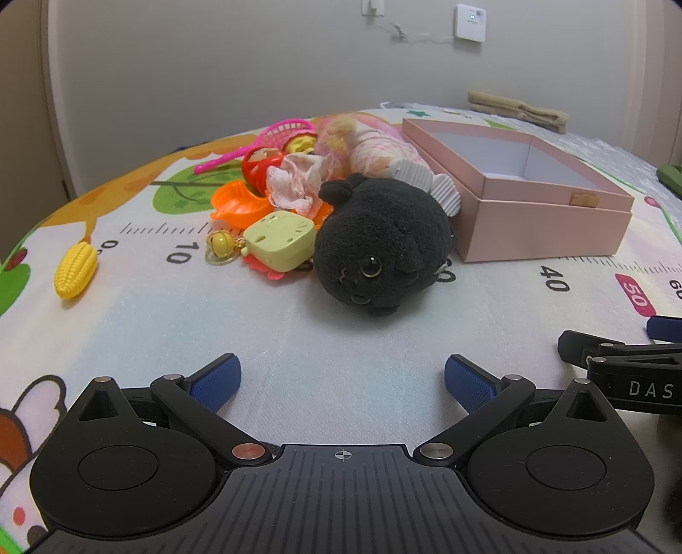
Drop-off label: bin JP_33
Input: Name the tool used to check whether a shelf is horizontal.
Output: A spirit level
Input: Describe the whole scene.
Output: A printed mat with a ruler scale and cartoon pictures covers a surface beside a pale wall. A group of small colourful toys and a plush sit near an open box, with a toy set apart on the left. Black gripper jaws with blue pads reach in from the bottom edge.
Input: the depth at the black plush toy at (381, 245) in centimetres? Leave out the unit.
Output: 14.4
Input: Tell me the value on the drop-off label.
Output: The drop-off label gives bin JP_33.
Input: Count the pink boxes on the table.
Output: One
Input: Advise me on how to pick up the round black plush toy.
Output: Close the jaws gently around its soft body and lift slowly so it doesn't slip or drag the nearby toys.
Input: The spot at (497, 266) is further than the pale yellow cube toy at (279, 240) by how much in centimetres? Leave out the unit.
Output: 2.9
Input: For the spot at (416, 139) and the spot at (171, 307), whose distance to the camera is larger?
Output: spot at (416, 139)
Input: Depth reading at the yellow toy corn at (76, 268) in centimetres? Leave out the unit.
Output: 18.3
